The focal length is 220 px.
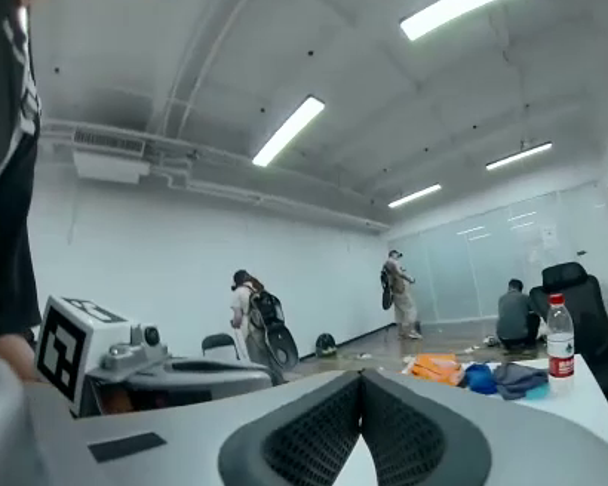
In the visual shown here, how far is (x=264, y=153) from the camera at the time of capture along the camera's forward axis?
2.796 meters

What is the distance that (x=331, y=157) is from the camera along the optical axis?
446.7cm

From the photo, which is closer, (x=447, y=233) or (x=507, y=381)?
(x=507, y=381)

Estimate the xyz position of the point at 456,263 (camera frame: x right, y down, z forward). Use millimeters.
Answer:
(3470, 428, 4356)

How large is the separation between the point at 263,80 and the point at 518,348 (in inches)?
184.87

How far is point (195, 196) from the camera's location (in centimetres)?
375.6

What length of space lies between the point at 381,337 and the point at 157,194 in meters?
5.060

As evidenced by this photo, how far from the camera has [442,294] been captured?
4.512 metres

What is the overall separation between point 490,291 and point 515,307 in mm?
2398

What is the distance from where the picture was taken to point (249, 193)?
3710 mm

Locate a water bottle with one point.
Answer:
(561, 338)

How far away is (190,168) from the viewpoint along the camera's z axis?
3.179 m

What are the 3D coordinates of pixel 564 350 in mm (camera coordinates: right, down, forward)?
(537, 227, 238)

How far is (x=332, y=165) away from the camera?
4733 mm

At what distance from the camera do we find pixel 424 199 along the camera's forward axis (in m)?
5.200

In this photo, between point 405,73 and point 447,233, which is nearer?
point 405,73

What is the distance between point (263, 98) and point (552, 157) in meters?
5.607

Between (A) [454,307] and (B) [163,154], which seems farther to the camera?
(A) [454,307]
